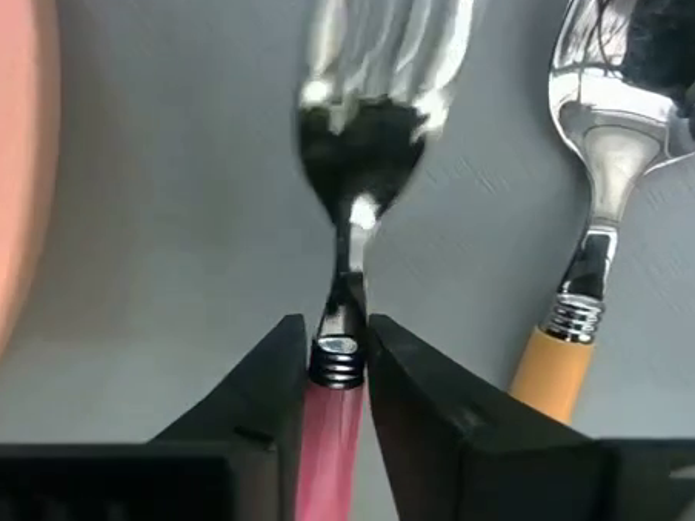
**Please tell me the depth of the tray floor at pixel x=194, y=214 as seen from the camera.
Options: 129 mm | 65 mm**
129 mm

**Checking: how far is the fork at pixel x=371, y=89 from the tray floor at pixel x=194, y=214?
Options: 195 mm | 55 mm | 104 mm**
55 mm

**Guess how far the metal collar at pixel x=334, y=357 is from the lens.
Options: 16 mm | 55 mm | 29 mm | 102 mm**
102 mm

**i need the depth for the spoon at pixel x=634, y=89
Options: 45 mm | 71 mm | 111 mm | 176 mm**
111 mm

**What's the depth of the fork at pixel x=371, y=89 in this frame?
Options: 106 mm | 161 mm | 70 mm**
106 mm

**Which is at a greater distance from the camera, the spot at x=558, y=125 or the spot at x=128, y=343?
Options: the spot at x=558, y=125 | the spot at x=128, y=343**
the spot at x=128, y=343

**Depth reading at the spot at x=54, y=365?
Options: 43 mm | 24 mm | 143 mm | 79 mm**
143 mm

